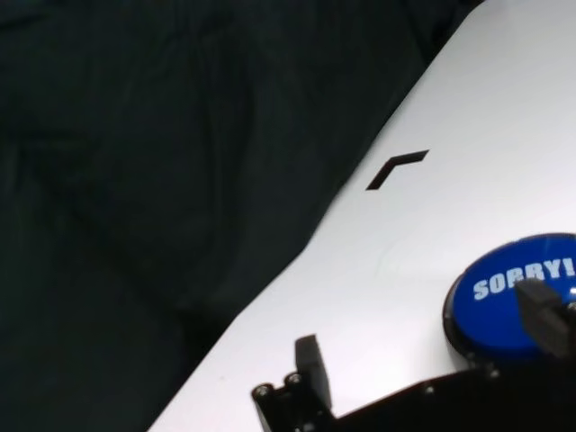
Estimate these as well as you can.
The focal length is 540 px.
> How far into the scene is the surface at 400,143, counting from the camera in centimeters?
49.3
> How far into the scene is the surface at 398,339, counting from the camera in centimeters?
29.9
> How far into the scene is the surface at 530,223, counting from the camera in centimeters?
31.3
> How far into the scene is the surface at 534,41, counting from the camera in centimeters?
50.1
> How far into the scene is the surface at 534,161, counting from the camera in centimeters?
35.7
> How far into the scene is the surface at 175,306, counting from the camera in centimeters?
40.2
